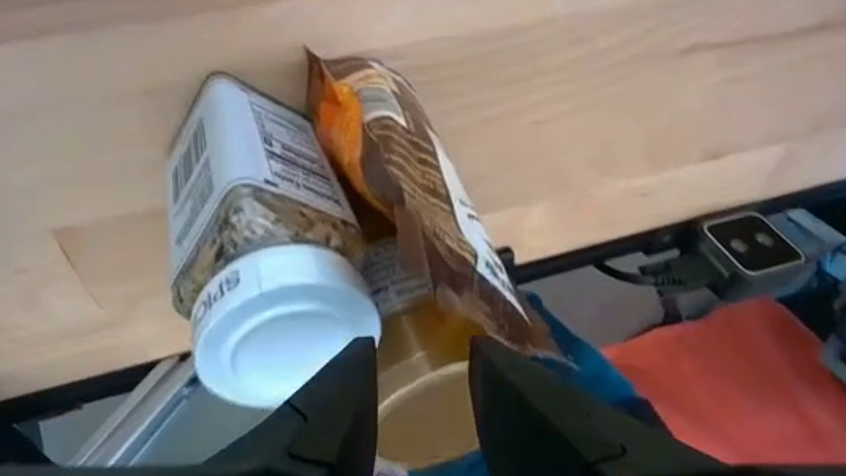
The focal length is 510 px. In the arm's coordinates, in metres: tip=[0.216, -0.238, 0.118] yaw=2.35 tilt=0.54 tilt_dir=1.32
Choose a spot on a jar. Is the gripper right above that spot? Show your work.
Jar: pixel (272, 299)
Spot straight below the gripper: (347, 204)
Offset right in the image: about -0.026 m
Offset up in the image: about 0.010 m (measured parallel to the ground, though from here the point appears below the landing spot)
Image right, in the arm's axes = (cos(yaw), sin(yaw)) = (cos(2.35), sin(2.35)) = (-0.703, 0.711)
Image up, in the arm's axes = (-sin(yaw), cos(yaw)) = (-0.711, -0.703)
Move = offset right * image right + offset up * image up = -0.026 * (-0.703, 0.711) + 0.010 * (-0.711, -0.703) = (0.011, -0.026) m
New position = tip + move = (0.216, -0.238) + (0.011, -0.026) = (0.227, -0.264) m
Distance to move = sqrt(0.011^2 + (-0.026)^2) = 0.028 m
Lined up (within 0.02 m)? 0.028 >= 0.02, so no
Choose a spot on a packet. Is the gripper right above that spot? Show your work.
Packet: pixel (377, 136)
Spot straight below the gripper: (347, 204)
Offset right in the image: about 0.010 m
Offset up in the image: about 0.018 m
Image right, in the arm's axes = (cos(yaw), sin(yaw)) = (cos(2.35), sin(2.35)) = (-0.703, 0.711)
Image up, in the arm's axes = (-sin(yaw), cos(yaw)) = (-0.711, -0.703)
Move = offset right * image right + offset up * image up = 0.010 * (-0.703, 0.711) + 0.018 * (-0.711, -0.703) = (-0.020, -0.006) m
New position = tip + move = (0.216, -0.238) + (-0.020, -0.006) = (0.196, -0.244) m
Distance to move = sqrt((-0.020)^2 + (-0.006)^2) = 0.021 m
Lined up (within 0.02 m)? 0.021 >= 0.02, so no
